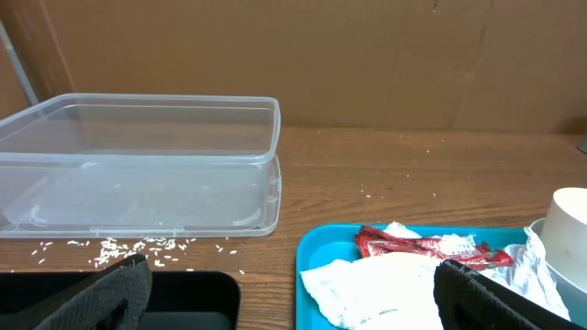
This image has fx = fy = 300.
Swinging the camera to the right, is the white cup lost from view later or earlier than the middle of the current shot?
Later

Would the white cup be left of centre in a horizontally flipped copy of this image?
Yes

